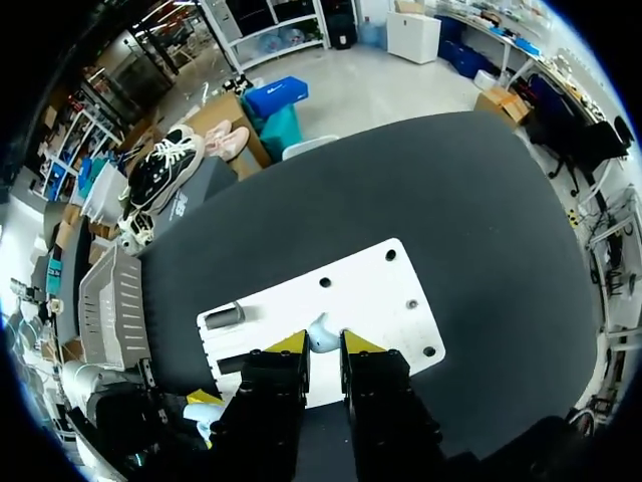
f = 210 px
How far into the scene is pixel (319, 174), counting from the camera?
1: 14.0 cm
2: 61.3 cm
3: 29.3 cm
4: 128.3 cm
3: 29.3 cm
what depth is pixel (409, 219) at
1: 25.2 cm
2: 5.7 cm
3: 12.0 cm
1: 25.2 cm
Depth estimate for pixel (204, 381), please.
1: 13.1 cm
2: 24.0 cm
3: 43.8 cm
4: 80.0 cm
2: 24.0 cm
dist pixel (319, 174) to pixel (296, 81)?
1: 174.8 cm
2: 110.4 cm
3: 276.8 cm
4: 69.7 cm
2: 110.4 cm
